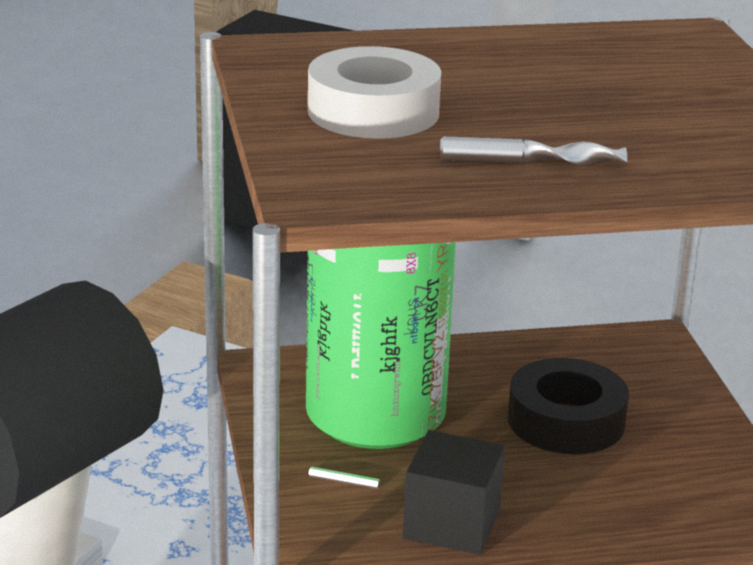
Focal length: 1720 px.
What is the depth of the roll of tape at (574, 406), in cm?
81.6
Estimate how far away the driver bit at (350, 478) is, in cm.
79.9
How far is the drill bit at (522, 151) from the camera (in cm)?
68.8
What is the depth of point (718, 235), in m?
3.313
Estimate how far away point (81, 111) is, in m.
3.752
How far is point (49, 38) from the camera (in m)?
4.133
